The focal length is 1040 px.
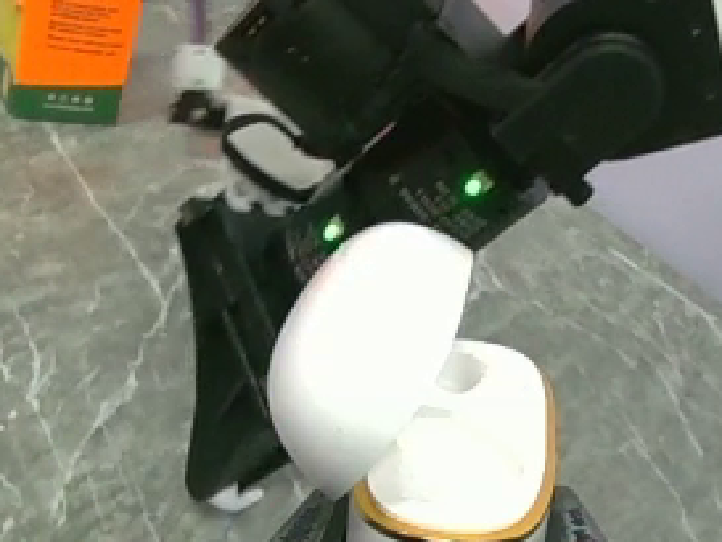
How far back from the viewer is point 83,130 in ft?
2.306

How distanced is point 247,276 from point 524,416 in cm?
29.8

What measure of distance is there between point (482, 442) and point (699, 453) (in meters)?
0.555

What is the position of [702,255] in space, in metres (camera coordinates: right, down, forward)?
(0.286, -0.014, 0.847)

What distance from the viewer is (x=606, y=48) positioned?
32.3 centimetres

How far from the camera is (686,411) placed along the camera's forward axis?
2.166ft

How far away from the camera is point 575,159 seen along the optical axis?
342mm

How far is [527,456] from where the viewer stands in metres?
0.117

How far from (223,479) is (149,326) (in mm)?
145

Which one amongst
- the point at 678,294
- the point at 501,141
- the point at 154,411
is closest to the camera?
the point at 501,141

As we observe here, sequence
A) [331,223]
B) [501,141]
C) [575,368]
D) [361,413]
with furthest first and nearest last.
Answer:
[575,368]
[331,223]
[501,141]
[361,413]

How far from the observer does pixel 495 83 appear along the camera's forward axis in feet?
1.134

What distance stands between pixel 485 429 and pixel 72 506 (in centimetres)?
37.6

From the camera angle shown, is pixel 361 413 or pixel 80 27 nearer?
pixel 361 413

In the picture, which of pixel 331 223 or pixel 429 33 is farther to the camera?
pixel 331 223

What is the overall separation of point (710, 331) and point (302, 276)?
17.83 inches

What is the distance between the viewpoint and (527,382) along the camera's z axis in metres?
0.129

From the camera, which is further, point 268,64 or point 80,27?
point 80,27

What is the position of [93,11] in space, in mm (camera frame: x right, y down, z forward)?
(-157, -153, 664)

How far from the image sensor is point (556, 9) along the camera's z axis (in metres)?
0.329

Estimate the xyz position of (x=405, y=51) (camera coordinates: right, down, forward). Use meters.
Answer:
(0.016, -0.072, 0.352)

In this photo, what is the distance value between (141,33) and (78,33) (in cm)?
17.5

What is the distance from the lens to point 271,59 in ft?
1.173
